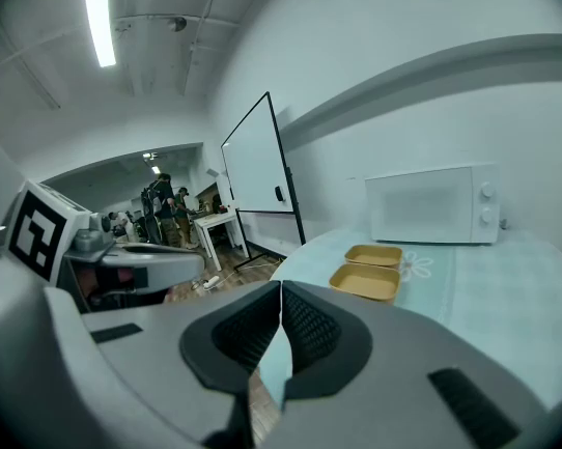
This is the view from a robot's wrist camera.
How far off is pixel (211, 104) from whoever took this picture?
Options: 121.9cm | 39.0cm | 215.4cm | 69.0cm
215.4cm

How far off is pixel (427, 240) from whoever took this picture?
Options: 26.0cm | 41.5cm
41.5cm

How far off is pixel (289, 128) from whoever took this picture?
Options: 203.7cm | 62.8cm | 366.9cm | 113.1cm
113.1cm

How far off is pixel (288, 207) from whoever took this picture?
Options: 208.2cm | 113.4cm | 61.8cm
113.4cm

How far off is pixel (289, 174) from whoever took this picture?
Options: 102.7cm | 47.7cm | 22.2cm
102.7cm

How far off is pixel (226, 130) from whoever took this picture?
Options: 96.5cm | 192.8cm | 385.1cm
192.8cm

